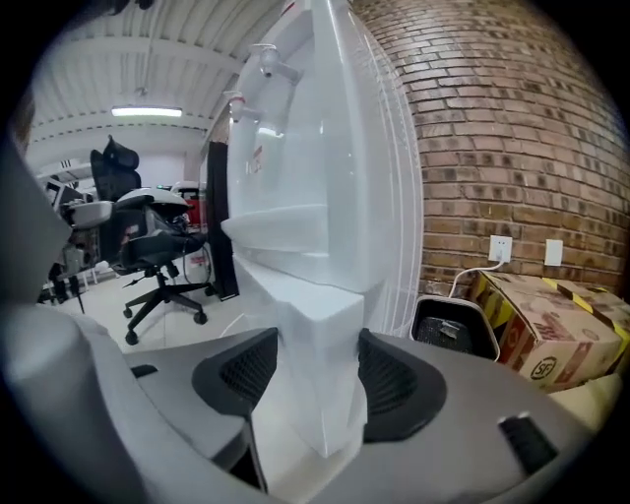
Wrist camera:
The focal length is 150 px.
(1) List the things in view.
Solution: gripper, white appliance with taps, office chair, black bin, cardboard box, wall outlet, brick wall, ceiling light
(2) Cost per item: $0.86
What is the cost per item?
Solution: The cost per item is $0.86.
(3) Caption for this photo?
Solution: A gripper holds a white object in front of a white appliance with taps, beside a brick wall.
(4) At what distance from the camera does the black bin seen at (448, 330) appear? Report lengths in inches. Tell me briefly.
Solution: It's 12 inches away.
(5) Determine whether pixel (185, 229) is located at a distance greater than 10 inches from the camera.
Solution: yes
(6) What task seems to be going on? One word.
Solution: Grasping
